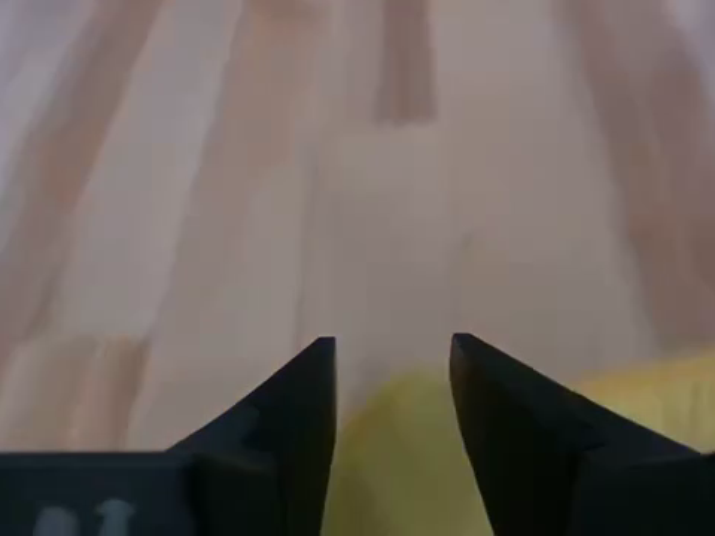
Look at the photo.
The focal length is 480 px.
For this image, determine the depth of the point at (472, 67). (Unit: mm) About 187 millimetres
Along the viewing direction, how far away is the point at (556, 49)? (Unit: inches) About 7 inches
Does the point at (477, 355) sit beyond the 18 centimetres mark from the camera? Nope
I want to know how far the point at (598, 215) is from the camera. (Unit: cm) About 15 centimetres
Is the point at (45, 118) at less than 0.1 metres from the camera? Nope
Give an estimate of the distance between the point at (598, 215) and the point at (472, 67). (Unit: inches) About 3 inches
